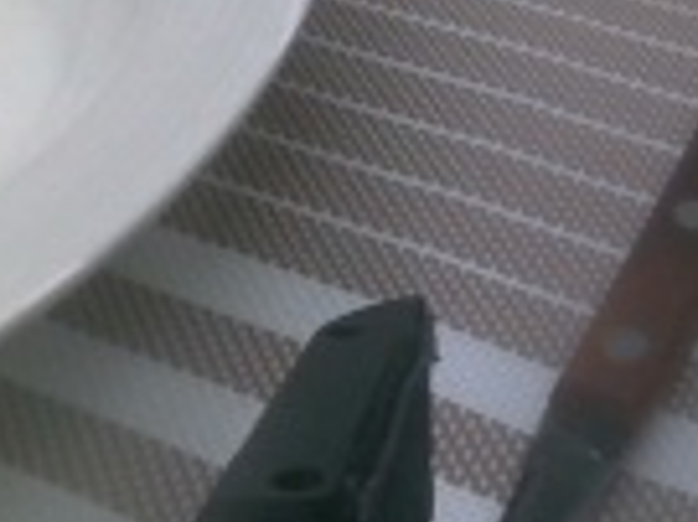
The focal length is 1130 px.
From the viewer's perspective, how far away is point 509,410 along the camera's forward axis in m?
0.152

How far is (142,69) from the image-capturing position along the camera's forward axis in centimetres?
17.0

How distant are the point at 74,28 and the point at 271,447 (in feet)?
0.463

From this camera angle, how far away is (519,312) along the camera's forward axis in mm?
164

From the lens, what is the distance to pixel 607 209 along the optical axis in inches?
6.89

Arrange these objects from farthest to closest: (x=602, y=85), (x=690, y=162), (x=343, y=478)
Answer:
(x=602, y=85) > (x=690, y=162) > (x=343, y=478)

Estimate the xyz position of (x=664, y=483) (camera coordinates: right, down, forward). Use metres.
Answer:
(0.041, 0.029, 0.141)

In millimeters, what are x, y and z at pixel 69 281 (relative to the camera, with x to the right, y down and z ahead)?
(-30, 2, 131)

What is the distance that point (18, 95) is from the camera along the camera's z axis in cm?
20.2

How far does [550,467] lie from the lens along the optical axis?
14.5 centimetres

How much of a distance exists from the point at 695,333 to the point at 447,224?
0.144 feet

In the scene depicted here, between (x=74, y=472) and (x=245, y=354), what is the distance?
28mm

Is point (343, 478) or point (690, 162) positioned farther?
point (690, 162)

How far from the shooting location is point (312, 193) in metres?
0.187

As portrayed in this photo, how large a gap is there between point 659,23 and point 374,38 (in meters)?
0.053

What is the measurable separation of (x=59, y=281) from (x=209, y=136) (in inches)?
1.03

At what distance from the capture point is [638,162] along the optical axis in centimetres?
18.1

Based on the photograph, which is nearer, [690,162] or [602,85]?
[690,162]

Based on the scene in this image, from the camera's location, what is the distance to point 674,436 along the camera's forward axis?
0.146 metres

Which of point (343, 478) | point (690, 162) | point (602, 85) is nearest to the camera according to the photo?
point (343, 478)

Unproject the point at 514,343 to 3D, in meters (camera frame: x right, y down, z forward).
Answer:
(0.024, 0.012, 0.160)
